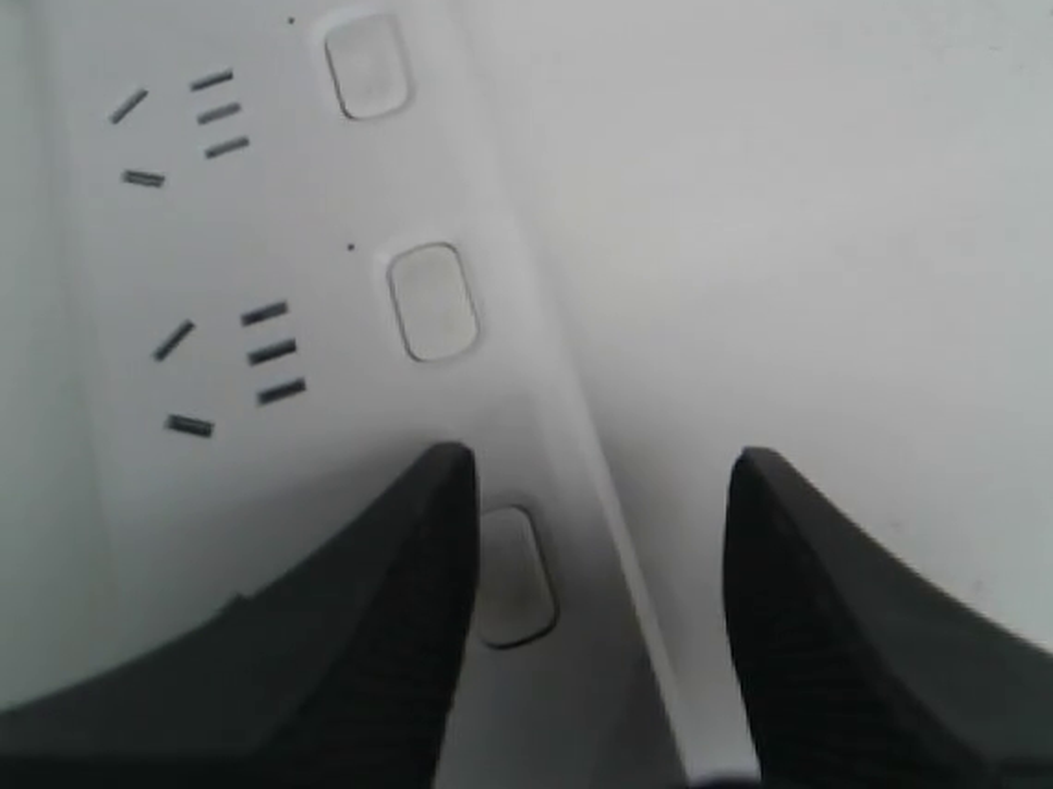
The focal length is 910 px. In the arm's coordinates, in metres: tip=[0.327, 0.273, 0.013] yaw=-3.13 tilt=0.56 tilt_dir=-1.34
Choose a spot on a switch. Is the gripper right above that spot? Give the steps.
Switch: pixel (514, 577)
Spot straight below the gripper: (602, 563)
Error right in the image ~ -0.011 m
Error up in the image ~ -0.002 m
Image right, in the arm's axes = (cos(yaw), sin(yaw)) = (cos(-3.13), sin(-3.13)) = (-1.000, -0.012)
Image up, in the arm's axes = (-sin(yaw), cos(yaw)) = (0.012, -1.000)
Move = error right * image right + error up * image up = -0.011 * (-1.000, -0.012) + (-0.002) * (0.012, -1.000) = (0.011, 0.002) m
Target = tip + move = (0.327, 0.273) + (0.011, 0.002) = (0.338, 0.275) m
Distance to move = sqrt(0.011**2 + 0.002**2) = 0.011 m
Lined up (within 0.02 m)? 0.011 < 0.02, so yes
